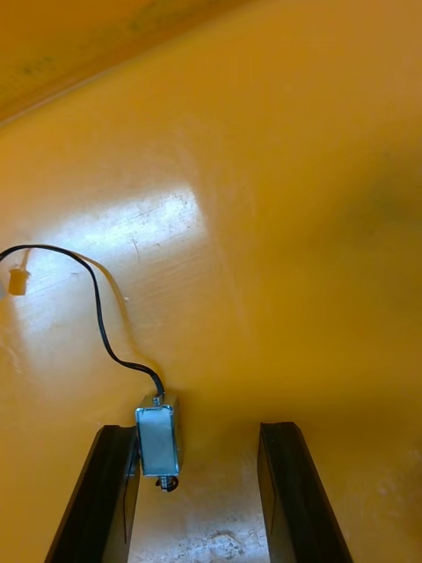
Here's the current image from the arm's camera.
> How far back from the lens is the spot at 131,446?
around 3.6 inches
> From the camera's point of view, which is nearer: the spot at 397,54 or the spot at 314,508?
the spot at 314,508
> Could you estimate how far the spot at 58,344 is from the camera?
around 4.5 inches
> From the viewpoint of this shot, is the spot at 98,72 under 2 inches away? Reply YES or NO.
NO
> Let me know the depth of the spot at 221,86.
around 3.9 inches
